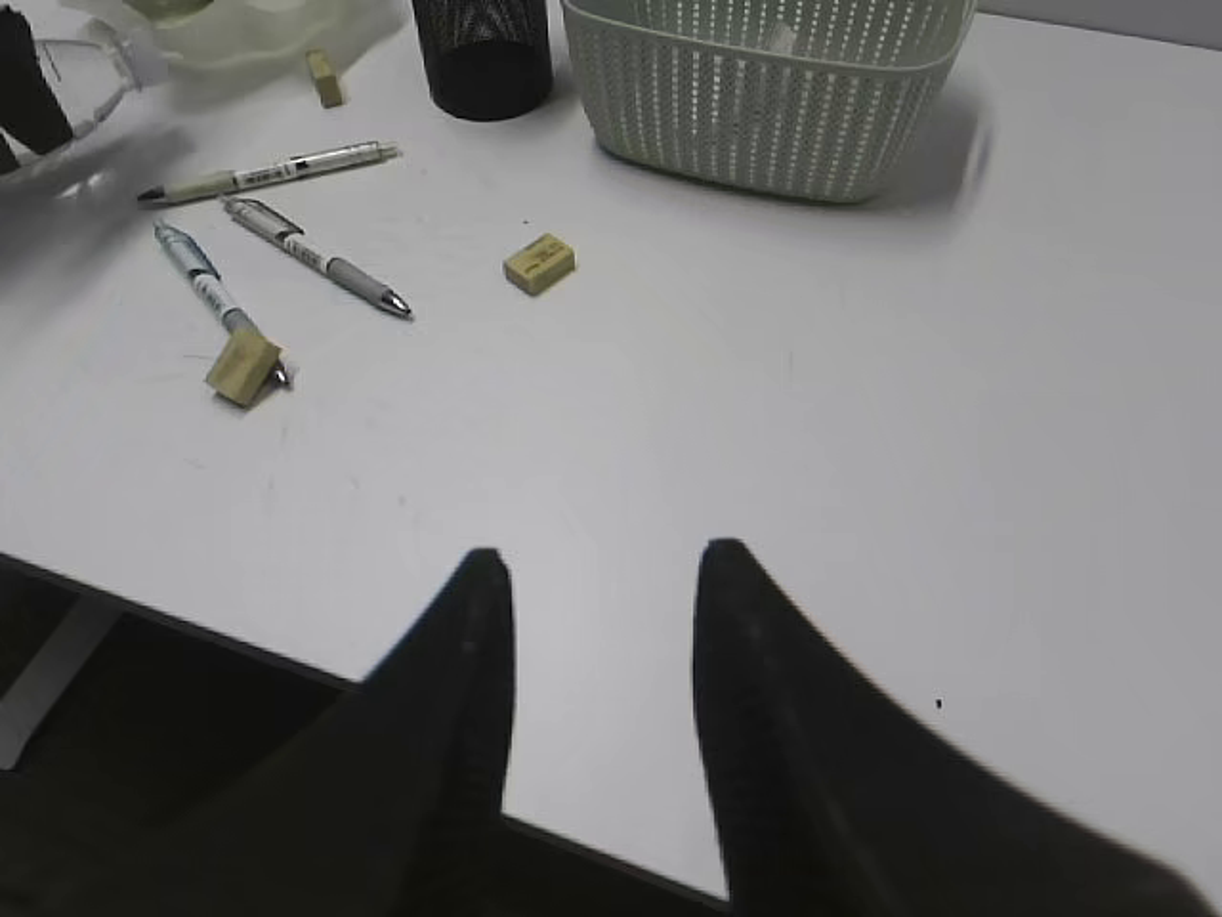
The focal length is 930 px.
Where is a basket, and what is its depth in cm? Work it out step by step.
Pixel: (764, 88)
Edge pixels: (581, 102), (932, 102)
Span in pixels = 932 - 581 = 351 px
Real span ≈ 18.2 cm
Depth = focal length × real span / span in pixels = 930 × 18.2 / 351 = 48.2 cm
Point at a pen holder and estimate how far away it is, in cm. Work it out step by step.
Pixel: (485, 48)
Edge pixels: (422, 61), (550, 61)
Span in pixels = 550 - 422 = 128 px
Real span ≈ 7.5 cm
Depth = focal length × real span / span in pixels = 930 × 7.5 / 128 = 54.5 cm
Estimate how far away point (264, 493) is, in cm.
40.3
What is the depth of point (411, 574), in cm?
37.7
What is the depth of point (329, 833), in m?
0.063
